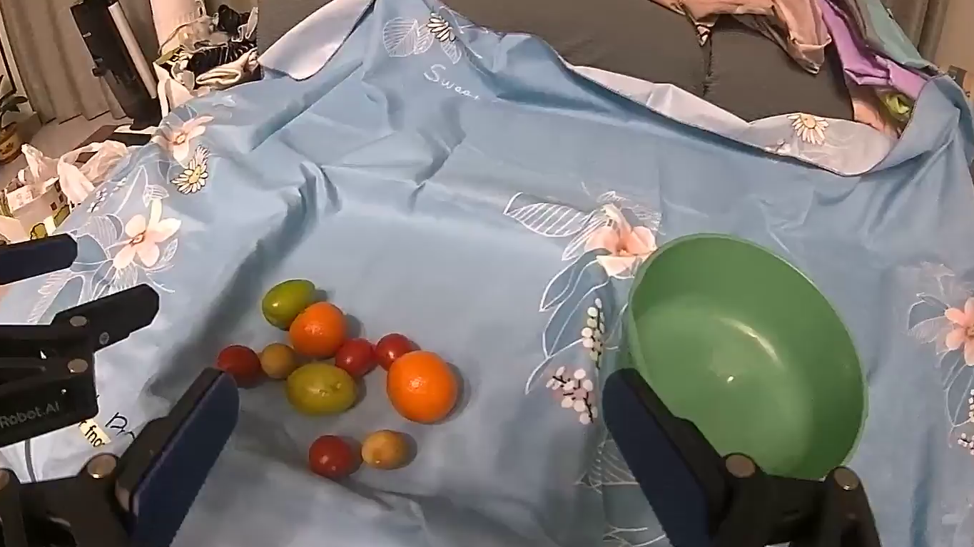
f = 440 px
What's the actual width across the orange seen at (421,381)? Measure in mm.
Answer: approximately 42 mm
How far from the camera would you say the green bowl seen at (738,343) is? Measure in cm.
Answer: approximately 29 cm
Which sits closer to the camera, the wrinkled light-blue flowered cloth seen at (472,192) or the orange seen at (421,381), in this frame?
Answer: the orange
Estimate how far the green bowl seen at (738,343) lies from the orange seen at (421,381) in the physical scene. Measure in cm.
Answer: approximately 26 cm
